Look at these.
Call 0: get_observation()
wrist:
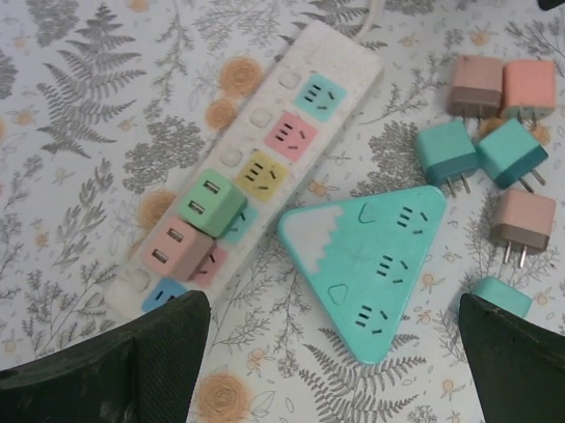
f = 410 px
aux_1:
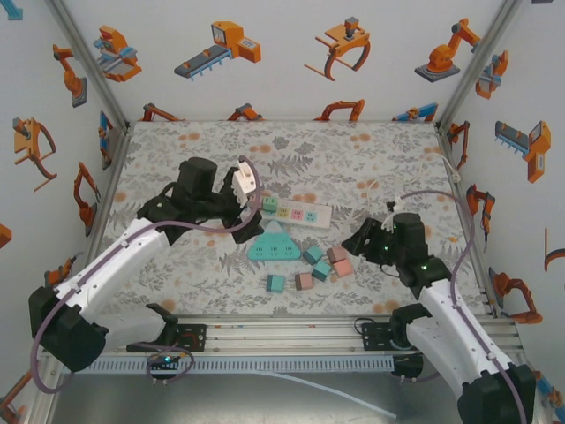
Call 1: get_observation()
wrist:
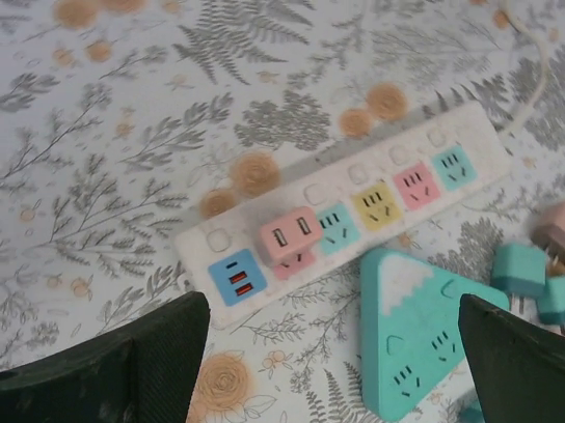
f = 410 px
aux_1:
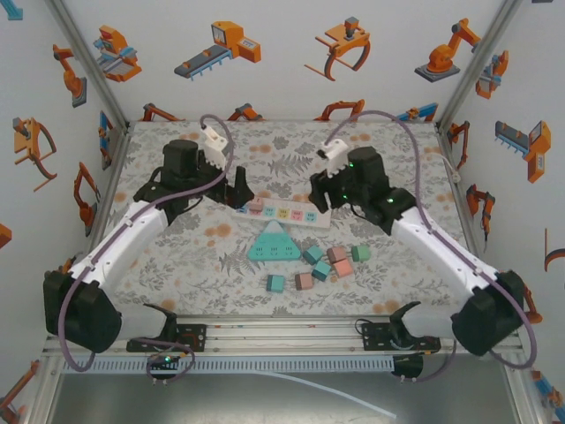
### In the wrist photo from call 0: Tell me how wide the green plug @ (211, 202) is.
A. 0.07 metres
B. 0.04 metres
B

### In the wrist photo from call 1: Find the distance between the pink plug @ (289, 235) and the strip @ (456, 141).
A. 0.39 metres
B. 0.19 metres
B

